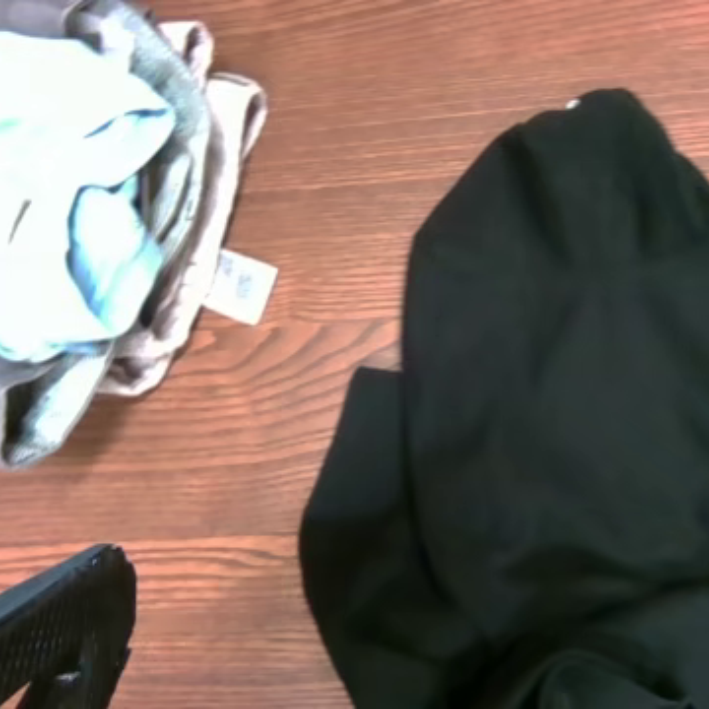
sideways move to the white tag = 0.120 m left
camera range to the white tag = 0.391 m
